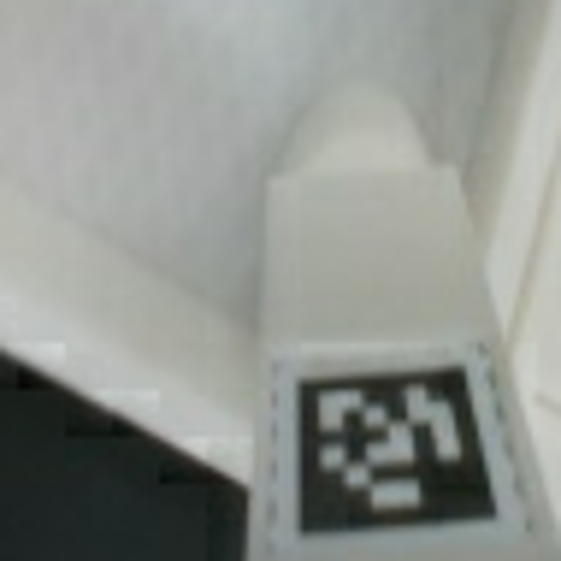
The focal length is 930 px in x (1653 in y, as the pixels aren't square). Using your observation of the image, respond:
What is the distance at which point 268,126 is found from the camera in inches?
7.06

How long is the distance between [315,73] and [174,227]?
3.2 cm

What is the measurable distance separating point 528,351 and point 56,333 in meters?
0.080

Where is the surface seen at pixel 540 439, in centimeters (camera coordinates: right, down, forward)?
(4.6, 1.6, 16.2)

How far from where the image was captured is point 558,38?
0.491 ft

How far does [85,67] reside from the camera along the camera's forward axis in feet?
0.585

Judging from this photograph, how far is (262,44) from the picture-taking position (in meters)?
0.177

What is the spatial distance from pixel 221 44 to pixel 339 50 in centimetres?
2.2

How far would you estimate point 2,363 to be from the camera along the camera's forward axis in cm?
19.2

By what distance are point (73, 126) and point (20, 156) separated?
11 millimetres

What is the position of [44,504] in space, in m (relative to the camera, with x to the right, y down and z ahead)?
(-0.048, 0.026, 0.198)

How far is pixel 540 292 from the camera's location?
6.20 inches

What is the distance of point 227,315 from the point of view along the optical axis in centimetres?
18.6

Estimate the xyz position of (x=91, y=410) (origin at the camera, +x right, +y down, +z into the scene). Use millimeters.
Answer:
(-38, 15, 194)

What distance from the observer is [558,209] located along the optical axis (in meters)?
0.155

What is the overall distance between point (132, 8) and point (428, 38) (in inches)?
2.20

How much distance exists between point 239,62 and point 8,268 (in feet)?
0.152

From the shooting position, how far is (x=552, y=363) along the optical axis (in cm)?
16.0
